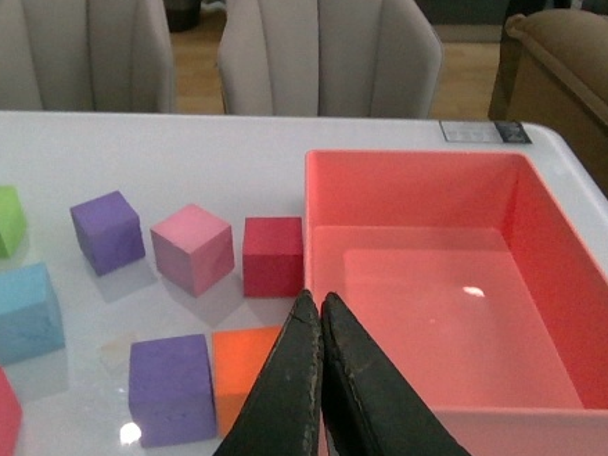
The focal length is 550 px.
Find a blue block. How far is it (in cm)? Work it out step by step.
Pixel: (21, 322)
Edge pixels: (7, 270), (32, 356)
Size in pixels = √((32 - 7)² + (356 - 270)²) = 90 px
Real size ≈ 8.3 cm
Depth = focal length × real size / size in pixels = 550 × 8.3 / 90 = 50.7 cm
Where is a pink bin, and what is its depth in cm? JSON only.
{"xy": [449, 250], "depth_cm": 62.9}
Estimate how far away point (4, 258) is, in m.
0.627
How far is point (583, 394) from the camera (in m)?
0.457
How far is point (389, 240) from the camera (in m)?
0.644
